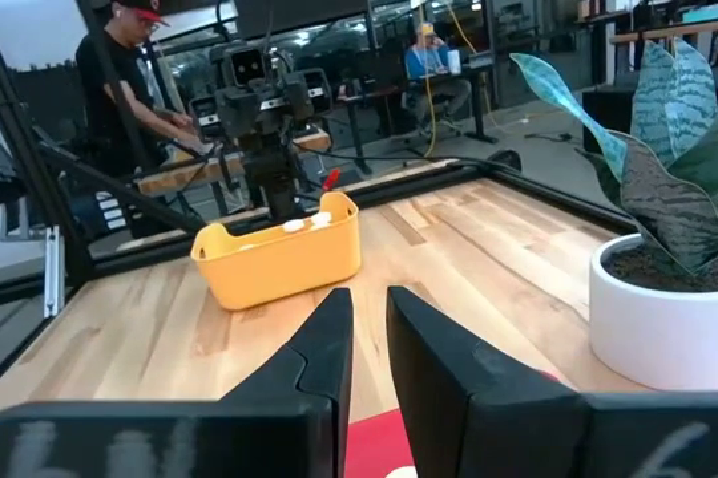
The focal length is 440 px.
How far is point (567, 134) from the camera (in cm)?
389.5
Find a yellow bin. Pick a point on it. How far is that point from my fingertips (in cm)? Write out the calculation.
Where the fingertips would meet: pixel (378, 310), depth ≈ 10.9 cm
Yellow bin: pixel (267, 264), depth ≈ 48.7 cm
Ahead = object depth - fingertip depth = 48.7 - 10.9 = 37.8 cm
Right of the fingertips ≈ -8.7 cm
Down from the fingertips ≈ 1.4 cm
Total distance = √(ahead² + right² + down²) = √(37.8² + (-8.7)² + 1.4²) = 38.8 cm
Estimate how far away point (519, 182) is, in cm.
67.8
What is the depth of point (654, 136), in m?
0.30
